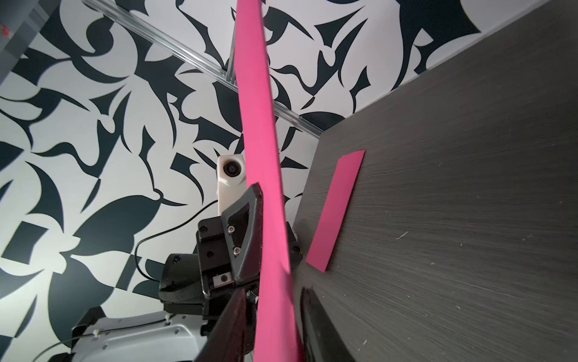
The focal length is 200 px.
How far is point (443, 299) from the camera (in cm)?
25.9
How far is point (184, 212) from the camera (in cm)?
67.1
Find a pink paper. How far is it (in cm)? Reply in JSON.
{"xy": [350, 161], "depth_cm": 56.4}
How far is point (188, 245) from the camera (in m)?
0.667
